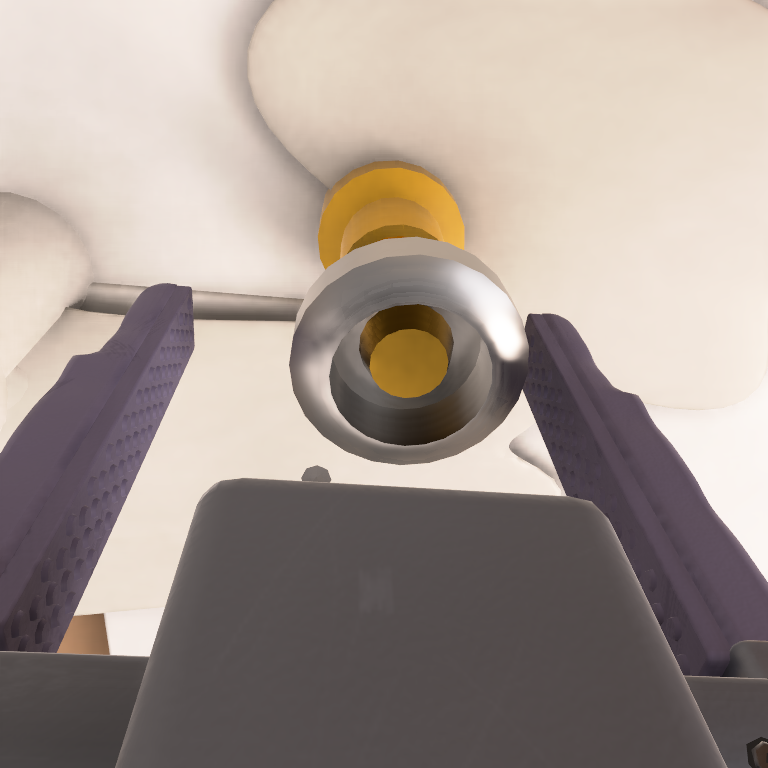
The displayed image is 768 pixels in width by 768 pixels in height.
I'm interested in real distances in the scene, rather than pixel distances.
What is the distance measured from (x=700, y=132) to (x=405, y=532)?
194mm

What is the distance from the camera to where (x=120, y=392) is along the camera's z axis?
11.7 cm

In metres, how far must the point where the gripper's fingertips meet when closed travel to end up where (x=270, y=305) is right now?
0.073

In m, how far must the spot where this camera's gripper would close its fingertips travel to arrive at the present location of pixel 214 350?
0.080

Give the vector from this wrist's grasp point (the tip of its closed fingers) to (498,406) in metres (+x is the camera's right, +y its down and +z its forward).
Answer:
(0.029, 0.018, -0.031)

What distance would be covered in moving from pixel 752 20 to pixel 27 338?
220mm

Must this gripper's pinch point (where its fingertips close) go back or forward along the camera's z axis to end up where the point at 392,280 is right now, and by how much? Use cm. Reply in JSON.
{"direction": "back", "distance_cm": 4.5}

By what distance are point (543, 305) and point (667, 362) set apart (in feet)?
0.172

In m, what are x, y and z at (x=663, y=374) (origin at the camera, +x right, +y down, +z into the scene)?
(0.100, -0.003, 0.242)

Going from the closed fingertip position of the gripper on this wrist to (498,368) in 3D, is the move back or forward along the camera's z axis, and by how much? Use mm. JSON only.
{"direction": "back", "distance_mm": 36}

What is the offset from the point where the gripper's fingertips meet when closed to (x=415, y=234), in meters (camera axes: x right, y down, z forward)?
(0.014, -0.024, 0.002)

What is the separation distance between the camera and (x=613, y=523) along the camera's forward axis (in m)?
0.108

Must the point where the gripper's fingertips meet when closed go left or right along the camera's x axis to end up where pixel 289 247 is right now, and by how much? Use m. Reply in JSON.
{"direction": "left", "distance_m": 0.025}

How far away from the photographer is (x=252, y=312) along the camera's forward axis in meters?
0.233

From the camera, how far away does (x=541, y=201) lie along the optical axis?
206 mm

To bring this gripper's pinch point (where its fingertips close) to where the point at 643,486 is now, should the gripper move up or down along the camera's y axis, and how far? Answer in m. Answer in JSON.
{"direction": "down", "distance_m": 0.030}

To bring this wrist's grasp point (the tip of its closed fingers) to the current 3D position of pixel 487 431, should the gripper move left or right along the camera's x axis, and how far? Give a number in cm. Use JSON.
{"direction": "right", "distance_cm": 2.8}

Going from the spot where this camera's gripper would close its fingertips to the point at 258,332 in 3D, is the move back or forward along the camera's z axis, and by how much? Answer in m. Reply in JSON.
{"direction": "forward", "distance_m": 0.059}

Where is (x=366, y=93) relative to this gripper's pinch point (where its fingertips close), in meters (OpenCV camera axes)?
(0.001, -0.068, 0.021)

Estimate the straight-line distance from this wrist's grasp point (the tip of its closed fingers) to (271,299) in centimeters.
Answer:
7.3
